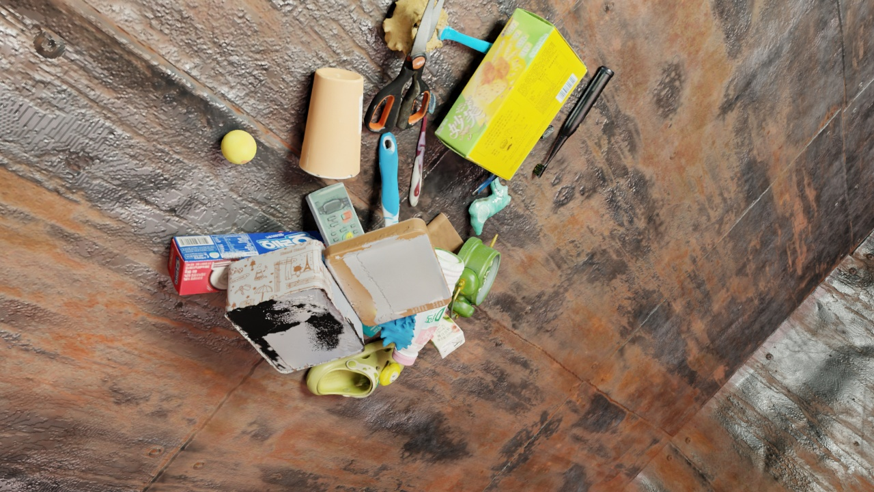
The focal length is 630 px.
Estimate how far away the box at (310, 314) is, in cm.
81.5
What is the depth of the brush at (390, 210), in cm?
91.6
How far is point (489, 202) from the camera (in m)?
1.052
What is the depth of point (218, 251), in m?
0.816
